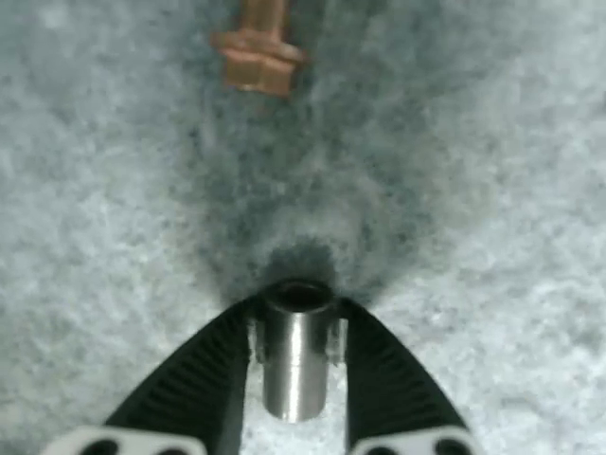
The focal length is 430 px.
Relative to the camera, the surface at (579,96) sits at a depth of 11 centimeters.
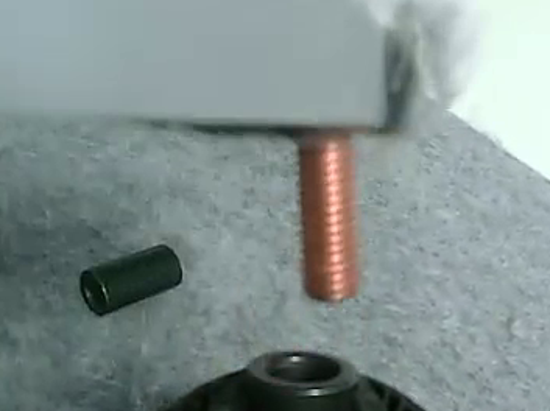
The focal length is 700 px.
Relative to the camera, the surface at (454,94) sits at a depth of 50 centimeters.
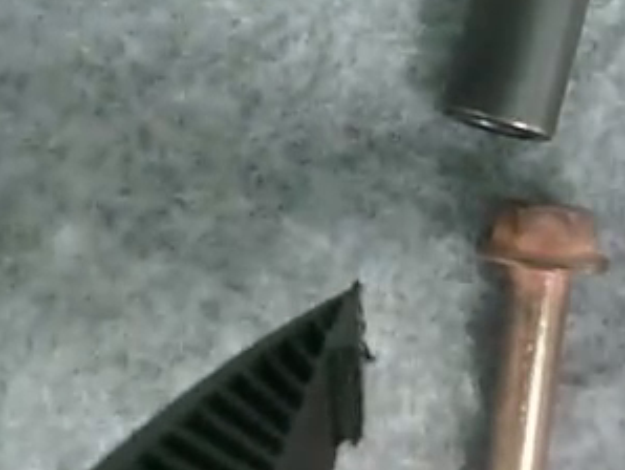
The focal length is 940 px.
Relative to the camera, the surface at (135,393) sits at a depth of 16 centimeters.
